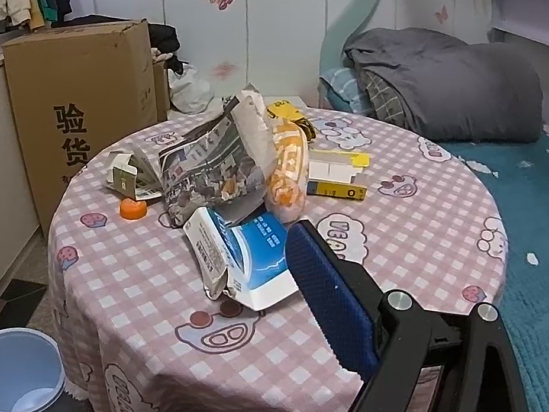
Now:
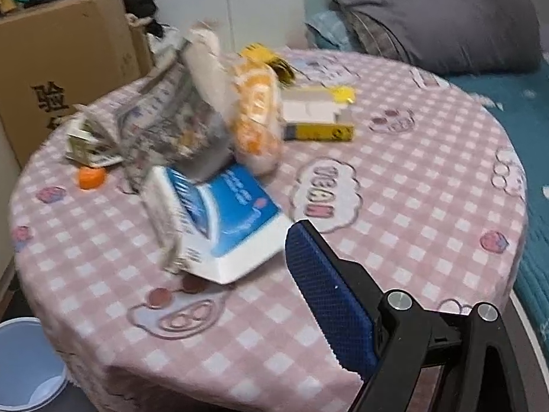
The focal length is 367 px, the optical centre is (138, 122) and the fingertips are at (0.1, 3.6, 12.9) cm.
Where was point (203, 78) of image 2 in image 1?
[248, 135]
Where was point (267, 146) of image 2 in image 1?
[296, 199]
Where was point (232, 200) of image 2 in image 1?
[262, 243]
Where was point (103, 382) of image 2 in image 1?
[141, 390]
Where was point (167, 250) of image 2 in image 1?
[215, 280]
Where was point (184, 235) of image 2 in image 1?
[230, 269]
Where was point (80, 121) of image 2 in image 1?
[126, 156]
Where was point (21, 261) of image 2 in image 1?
[69, 279]
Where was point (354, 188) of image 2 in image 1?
[362, 241]
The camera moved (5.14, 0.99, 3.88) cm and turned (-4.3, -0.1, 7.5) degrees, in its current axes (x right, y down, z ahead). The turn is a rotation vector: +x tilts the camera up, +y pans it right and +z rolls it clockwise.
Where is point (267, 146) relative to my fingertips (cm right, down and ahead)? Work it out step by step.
Match in image 1: (296, 199)
Lens distortion: too large to triangulate
Depth ≈ 27.4 cm
Right of the camera ≈ 10.0 cm
Down from the camera ≈ 1.9 cm
Offset = (right, down, depth) - fingertips = (10.0, 1.9, 27.4) - (0.1, 3.6, 12.9) = (9.9, -1.7, 14.5) cm
Between the fingers? no
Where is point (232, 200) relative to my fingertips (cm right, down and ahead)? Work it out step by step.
Match in image 1: (262, 243)
Lens distortion: too large to triangulate
Depth ≈ 26.6 cm
Right of the camera ≈ 7.0 cm
Down from the camera ≈ 6.0 cm
Offset = (right, down, depth) - fingertips = (7.0, 6.0, 26.6) - (0.1, 3.6, 12.9) = (6.9, 2.4, 13.7) cm
Between the fingers? no
